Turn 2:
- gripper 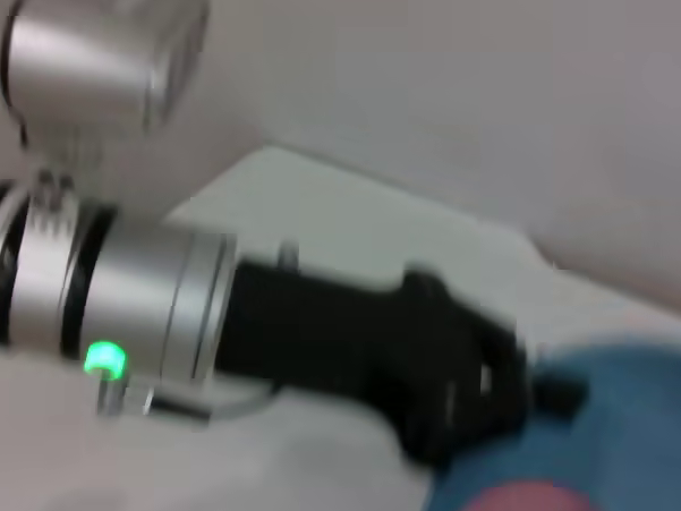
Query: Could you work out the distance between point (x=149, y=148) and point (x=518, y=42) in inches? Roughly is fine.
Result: The distance from point (x=149, y=148) to point (x=518, y=42) is 25 in.
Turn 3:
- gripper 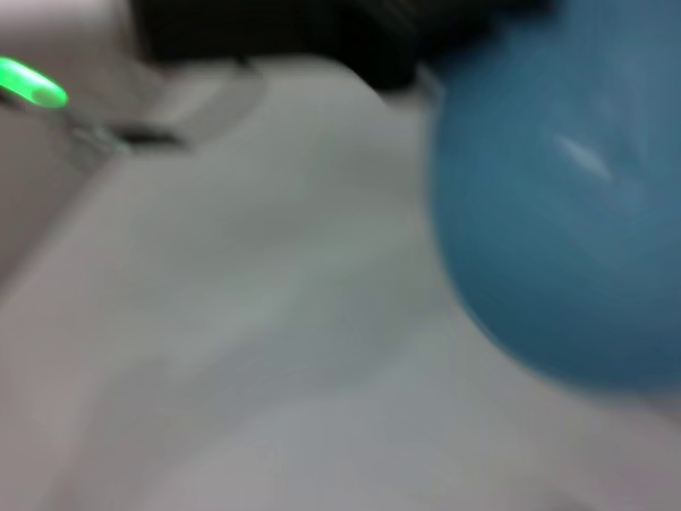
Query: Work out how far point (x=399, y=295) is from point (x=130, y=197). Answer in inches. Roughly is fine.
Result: The Euclidean distance from point (x=399, y=295) to point (x=130, y=197) measures 11 in.
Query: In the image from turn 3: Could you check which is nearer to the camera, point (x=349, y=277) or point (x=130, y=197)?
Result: Comparing how far point (x=349, y=277) and point (x=130, y=197) are from the camera, the nearer is point (x=349, y=277).
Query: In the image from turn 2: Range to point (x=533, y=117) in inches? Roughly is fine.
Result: The camera is separated from point (x=533, y=117) by 19 in.
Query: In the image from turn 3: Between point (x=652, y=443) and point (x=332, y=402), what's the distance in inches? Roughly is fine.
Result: From point (x=652, y=443) to point (x=332, y=402) it is 6 in.
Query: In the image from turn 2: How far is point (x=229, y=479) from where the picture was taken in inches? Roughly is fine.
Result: The distance between the lens and point (x=229, y=479) is 18 in.
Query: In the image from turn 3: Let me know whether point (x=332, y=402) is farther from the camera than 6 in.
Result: Yes
